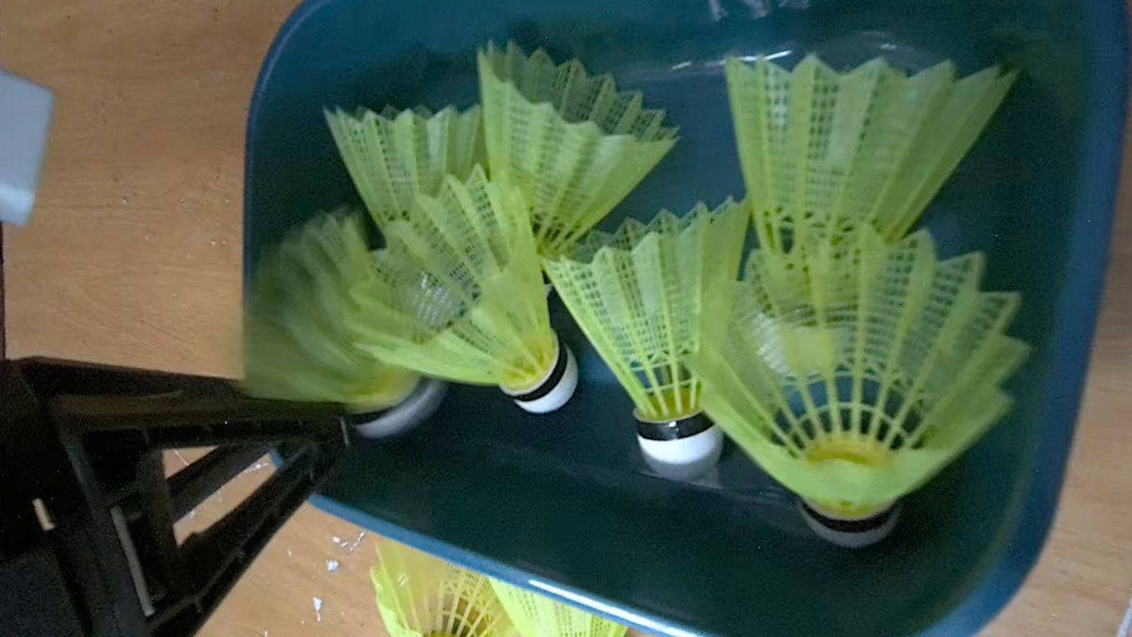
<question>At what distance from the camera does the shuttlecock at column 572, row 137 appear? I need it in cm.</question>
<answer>17.4 cm.</answer>
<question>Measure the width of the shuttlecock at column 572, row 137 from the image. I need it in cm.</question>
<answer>5.7 cm.</answer>
